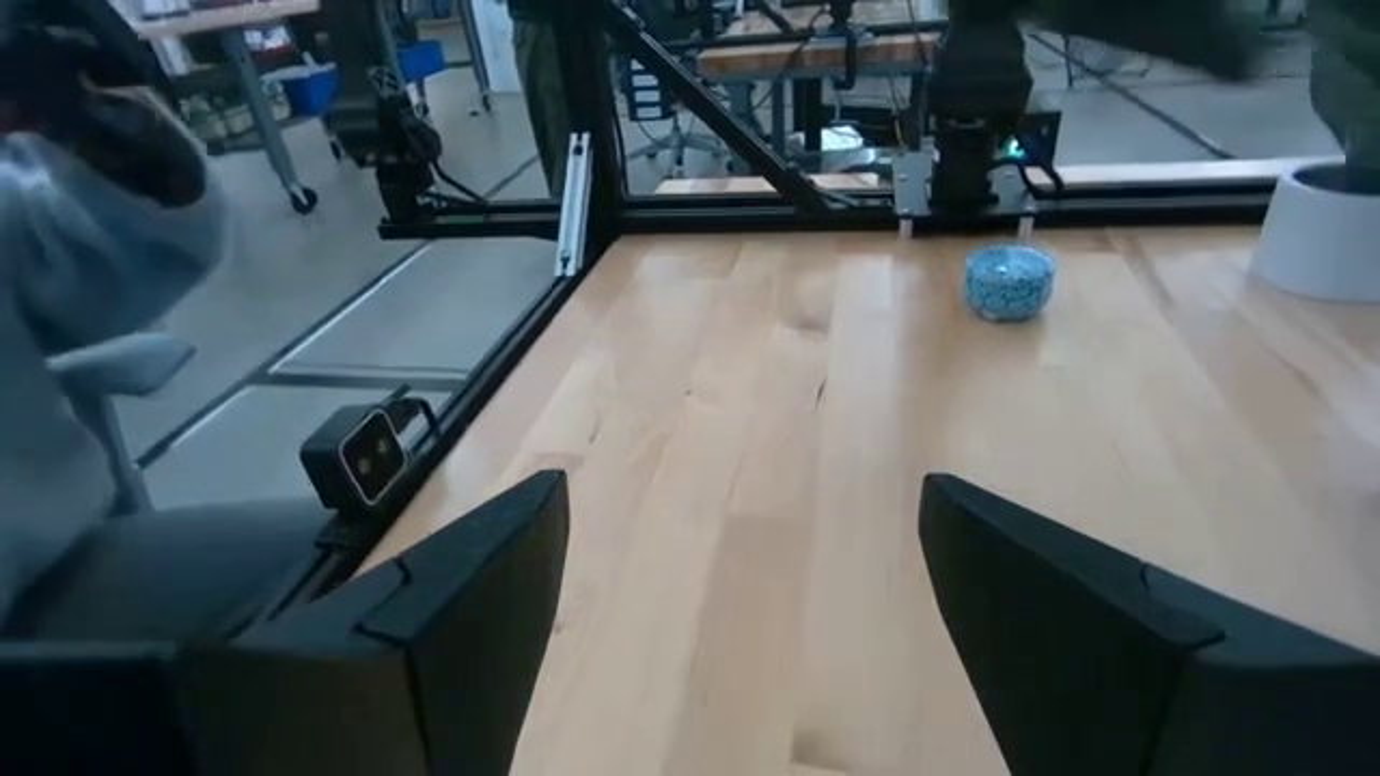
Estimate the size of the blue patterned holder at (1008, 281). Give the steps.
Physical span ≈ 5.7 cm
Edges: (1009, 246), (1009, 320)
Span in pixels = 320 − 246 = 74 px
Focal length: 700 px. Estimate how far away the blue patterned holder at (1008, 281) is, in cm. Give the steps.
Distance = focal length × physical span / span in pixels = 700 × 5.7 / 74 = 53.9 cm
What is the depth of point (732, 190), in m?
0.769
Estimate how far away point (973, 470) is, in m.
0.381
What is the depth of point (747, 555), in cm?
34.6
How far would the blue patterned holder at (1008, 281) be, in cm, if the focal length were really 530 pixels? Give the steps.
Distance = focal length × physical span / span in pixels = 530 × 5.7 / 74 = 40.8 cm
